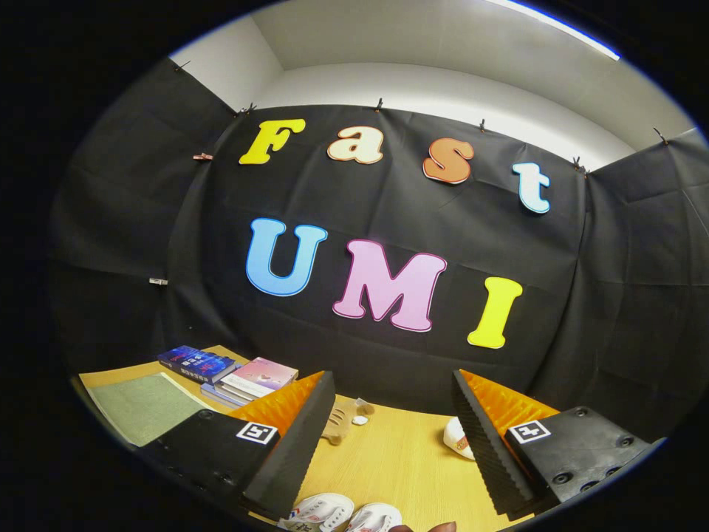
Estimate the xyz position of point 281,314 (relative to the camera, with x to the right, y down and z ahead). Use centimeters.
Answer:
(-28.3, 20.4, 87.5)

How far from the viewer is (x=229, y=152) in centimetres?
101.3

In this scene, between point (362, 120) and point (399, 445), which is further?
point (362, 120)

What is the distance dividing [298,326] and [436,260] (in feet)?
1.855

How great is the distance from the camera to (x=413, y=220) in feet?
2.714

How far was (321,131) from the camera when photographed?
93.4cm

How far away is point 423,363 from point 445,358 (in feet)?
0.270

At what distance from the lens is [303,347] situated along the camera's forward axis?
2.790ft

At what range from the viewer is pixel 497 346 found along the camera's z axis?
29.00 inches

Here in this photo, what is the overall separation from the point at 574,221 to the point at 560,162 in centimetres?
37.0

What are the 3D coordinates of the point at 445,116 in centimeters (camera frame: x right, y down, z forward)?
(39.8, -85.2, 90.9)

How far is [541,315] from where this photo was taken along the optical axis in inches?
28.10

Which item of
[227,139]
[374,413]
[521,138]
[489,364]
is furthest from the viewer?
[227,139]

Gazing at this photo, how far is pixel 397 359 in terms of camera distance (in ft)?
2.576

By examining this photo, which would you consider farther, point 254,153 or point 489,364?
point 254,153

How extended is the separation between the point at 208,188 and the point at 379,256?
94.8 centimetres

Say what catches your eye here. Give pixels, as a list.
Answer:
- tabletop (391,458)

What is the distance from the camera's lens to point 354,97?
1.005m
